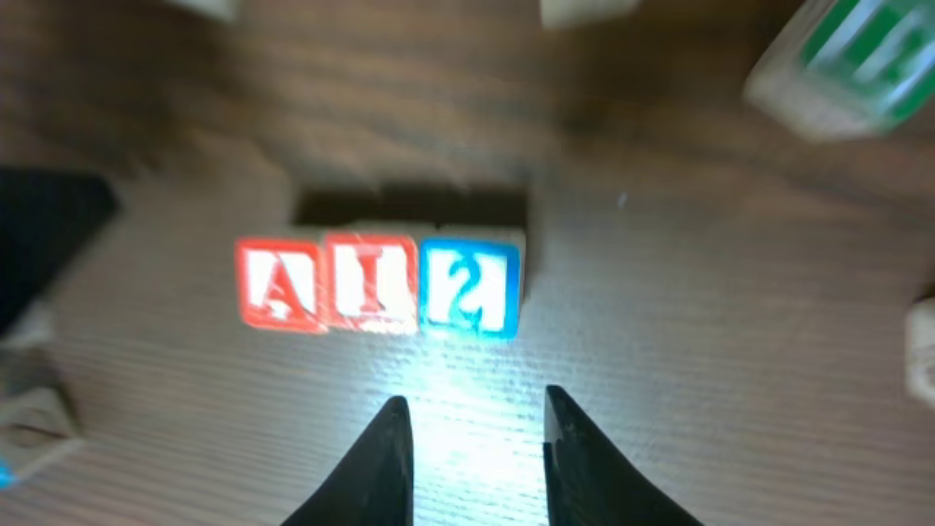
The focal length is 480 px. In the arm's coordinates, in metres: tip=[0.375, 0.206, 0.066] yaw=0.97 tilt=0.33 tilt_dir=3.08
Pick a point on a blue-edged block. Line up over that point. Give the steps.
Blue-edged block: pixel (469, 268)
Going straight down, the gripper lands at: (491, 354)
Error right in the picture ≈ -0.006 m
Error up in the picture ≈ 0.027 m
Picture right, in the arm's axes = (cos(yaw), sin(yaw)) = (cos(0.97), sin(0.97)) = (0.565, 0.825)
Picture up, in the arm's axes = (-sin(yaw), cos(yaw)) = (-0.825, 0.565)
Move = error right × picture right + error up × picture up = -0.006 × (0.565, 0.825) + 0.027 × (-0.825, 0.565) = (-0.026, 0.010) m
Target = tip + move = (0.375, 0.206) + (-0.026, 0.010) = (0.349, 0.216) m
Length of the move = √((-0.026)² + 0.010²) = 0.028 m
Lined up before the move (within 0.02 m)? 0.028 ≥ 0.02, so no
